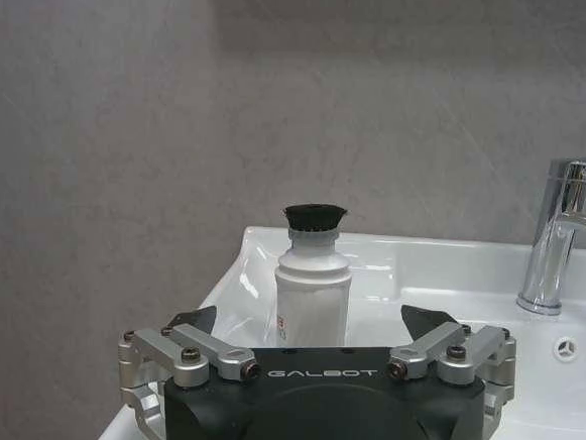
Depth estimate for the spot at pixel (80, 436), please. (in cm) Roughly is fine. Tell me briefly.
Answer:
The z-distance from the camera to the spot at pixel (80, 436) is 66 cm.
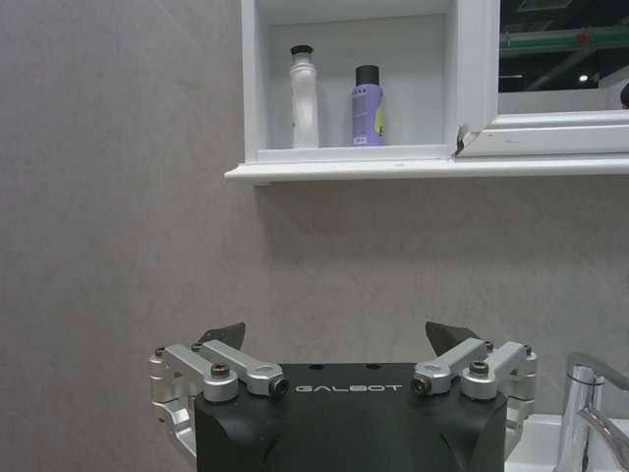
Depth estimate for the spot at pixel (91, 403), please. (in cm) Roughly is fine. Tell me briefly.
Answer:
The z-distance from the camera to the spot at pixel (91, 403) is 72 cm.
